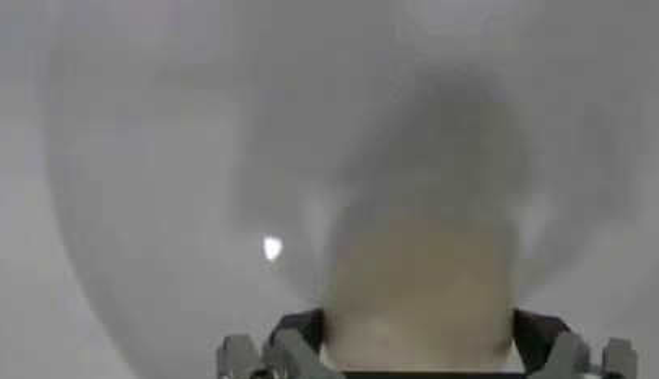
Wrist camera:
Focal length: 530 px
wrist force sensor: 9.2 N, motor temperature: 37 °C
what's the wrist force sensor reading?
9.2 N
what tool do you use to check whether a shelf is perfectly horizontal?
a spirit level
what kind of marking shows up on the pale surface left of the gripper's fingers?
a small bright white spot
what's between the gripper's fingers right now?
a blurry, rounded tan or beige object is between the fingers.
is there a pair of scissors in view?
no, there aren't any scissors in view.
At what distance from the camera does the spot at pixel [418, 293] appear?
Its depth is about 0.220 m.
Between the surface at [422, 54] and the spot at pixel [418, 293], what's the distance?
Looks like 0.102 m.
